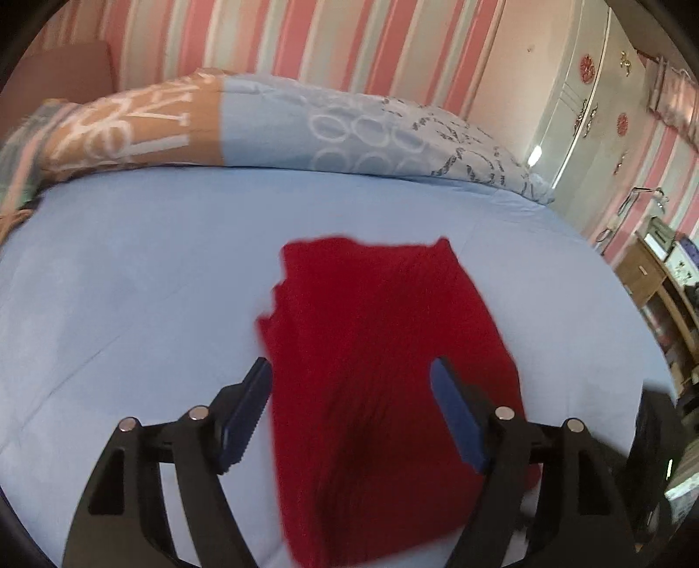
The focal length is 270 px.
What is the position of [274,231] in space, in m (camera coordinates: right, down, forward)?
(-0.108, -0.079, 0.370)

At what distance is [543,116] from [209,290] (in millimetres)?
1579

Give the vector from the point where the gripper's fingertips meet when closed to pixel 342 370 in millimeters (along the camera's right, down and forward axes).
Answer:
(-4, 16, 29)

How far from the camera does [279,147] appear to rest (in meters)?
0.49

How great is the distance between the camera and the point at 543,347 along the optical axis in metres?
0.32

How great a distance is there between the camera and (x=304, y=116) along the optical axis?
49.2 cm

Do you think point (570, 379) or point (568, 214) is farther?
point (568, 214)

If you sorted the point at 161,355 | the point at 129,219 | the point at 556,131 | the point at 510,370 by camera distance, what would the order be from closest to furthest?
the point at 510,370, the point at 161,355, the point at 129,219, the point at 556,131

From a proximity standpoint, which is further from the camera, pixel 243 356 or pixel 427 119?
pixel 427 119

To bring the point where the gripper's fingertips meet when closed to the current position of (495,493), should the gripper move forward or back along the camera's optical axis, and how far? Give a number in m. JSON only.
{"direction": "back", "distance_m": 0.090}

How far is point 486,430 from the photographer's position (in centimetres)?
6.6

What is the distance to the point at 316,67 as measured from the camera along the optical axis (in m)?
1.06

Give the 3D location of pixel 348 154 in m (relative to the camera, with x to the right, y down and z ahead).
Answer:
(-0.003, -0.291, 0.540)

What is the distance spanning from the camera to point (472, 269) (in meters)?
0.41

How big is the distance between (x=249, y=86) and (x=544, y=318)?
30.70 inches

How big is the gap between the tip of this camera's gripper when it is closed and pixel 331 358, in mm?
38

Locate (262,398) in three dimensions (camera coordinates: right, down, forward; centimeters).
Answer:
(-3.2, 4.1, 9.0)

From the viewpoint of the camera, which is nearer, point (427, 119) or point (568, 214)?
point (427, 119)

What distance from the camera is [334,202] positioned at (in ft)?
1.52

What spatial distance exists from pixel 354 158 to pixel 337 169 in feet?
0.14

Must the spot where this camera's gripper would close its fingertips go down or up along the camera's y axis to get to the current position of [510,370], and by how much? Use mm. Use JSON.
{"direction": "down", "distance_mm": 32}

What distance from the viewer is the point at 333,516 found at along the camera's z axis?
0.11 meters

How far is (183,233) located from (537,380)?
0.53m

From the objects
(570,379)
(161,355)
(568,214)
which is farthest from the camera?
(568,214)

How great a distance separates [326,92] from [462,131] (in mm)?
517

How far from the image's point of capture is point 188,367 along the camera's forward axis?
20.6 centimetres

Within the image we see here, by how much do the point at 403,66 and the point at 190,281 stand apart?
5.254 feet
